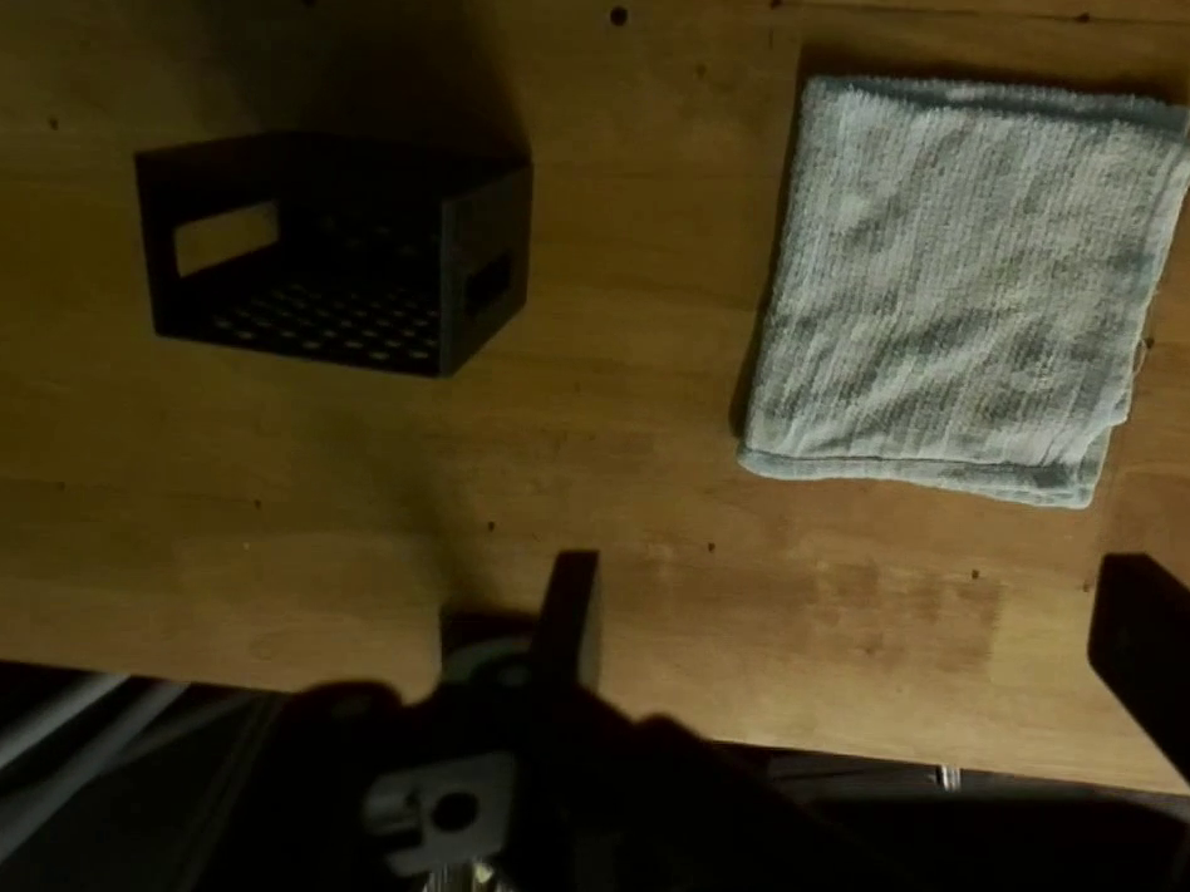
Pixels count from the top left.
(1) Report the depth value at the black box. (Unit: cm)
Solution: Approx. 48.4 centimetres.
(2) Report the depth value at the white towel. (Unit: cm)
Solution: Approx. 46.5 centimetres.
(3) I need the width of the white towel. (Unit: cm)
Solution: Approx. 19.2 centimetres.
